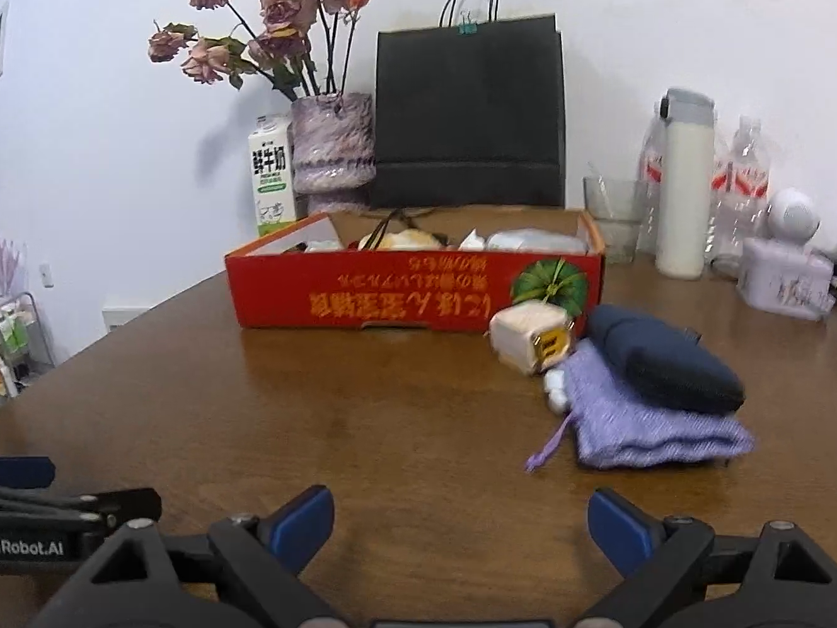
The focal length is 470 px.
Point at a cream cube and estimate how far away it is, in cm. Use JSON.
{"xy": [529, 337], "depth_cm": 29.6}
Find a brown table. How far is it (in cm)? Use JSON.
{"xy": [399, 432], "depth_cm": 26.0}
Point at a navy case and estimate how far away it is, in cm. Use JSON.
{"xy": [664, 359], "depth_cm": 21.4}
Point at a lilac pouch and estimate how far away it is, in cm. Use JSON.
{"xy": [652, 425], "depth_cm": 21.0}
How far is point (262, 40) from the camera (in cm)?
43.7
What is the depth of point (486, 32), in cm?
47.6
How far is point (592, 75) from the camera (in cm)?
54.8
